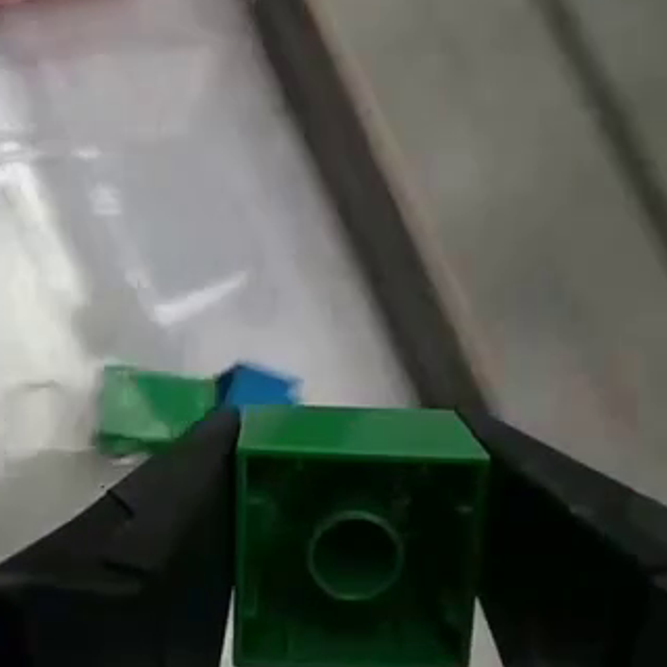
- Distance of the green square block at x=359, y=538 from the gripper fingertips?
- 2.1 centimetres
